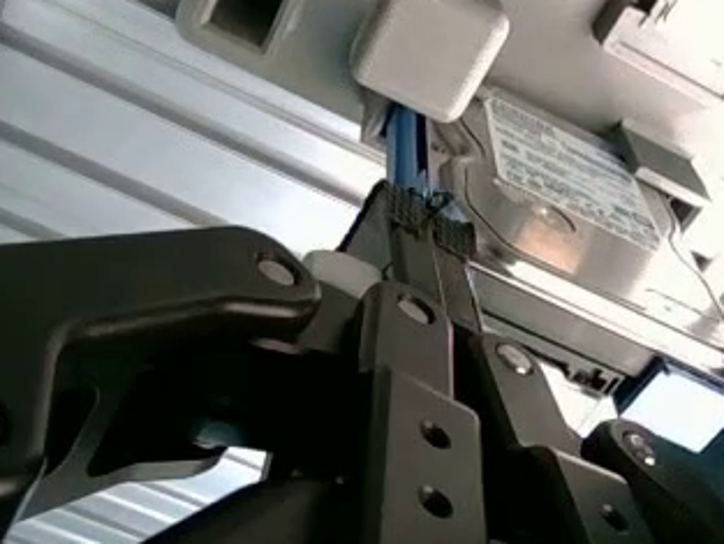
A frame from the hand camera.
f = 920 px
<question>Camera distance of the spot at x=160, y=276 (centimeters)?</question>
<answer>10.1 centimeters.</answer>
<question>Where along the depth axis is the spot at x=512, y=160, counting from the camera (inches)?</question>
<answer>11.1 inches.</answer>
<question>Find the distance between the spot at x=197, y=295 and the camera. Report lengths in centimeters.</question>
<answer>10.1 centimeters.</answer>
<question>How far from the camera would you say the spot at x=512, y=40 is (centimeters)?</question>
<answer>34.4 centimeters.</answer>
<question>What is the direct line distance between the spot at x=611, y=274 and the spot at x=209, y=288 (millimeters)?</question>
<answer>167 millimeters.</answer>
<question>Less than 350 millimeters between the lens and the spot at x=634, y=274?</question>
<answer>Yes.</answer>
